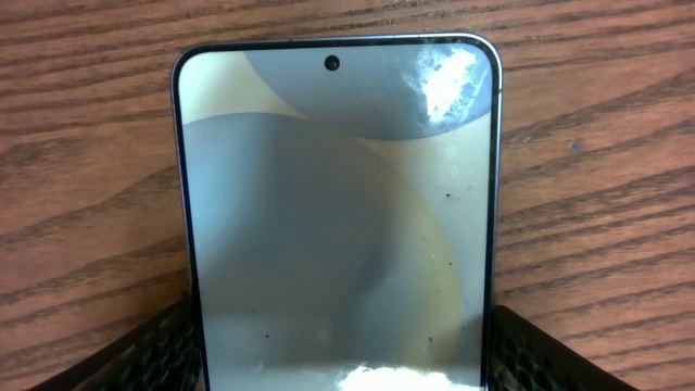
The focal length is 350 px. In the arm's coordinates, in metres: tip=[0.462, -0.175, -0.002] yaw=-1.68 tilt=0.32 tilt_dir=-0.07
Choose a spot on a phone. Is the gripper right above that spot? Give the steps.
Phone: at (339, 128)
Spot straight below the gripper: (344, 320)
Gap right in the picture ~ -0.001 m
Gap up in the picture ~ 0.050 m
Picture right, in the arm's axes = (cos(yaw), sin(yaw)) = (cos(-1.68), sin(-1.68)) = (-0.109, -0.994)
Picture up, in the arm's axes = (-sin(yaw), cos(yaw)) = (0.994, -0.109)
Move = gap right * picture right + gap up * picture up = -0.001 * (-0.109, -0.994) + 0.050 * (0.994, -0.109) = (0.050, -0.004) m
Goal = tip + move = (0.462, -0.175) + (0.050, -0.004) = (0.512, -0.179) m
Length of the move = sqrt(0.050**2 + (-0.004)**2) = 0.050 m
Lined up (within 0.02 m)? 0.050 >= 0.02, so no
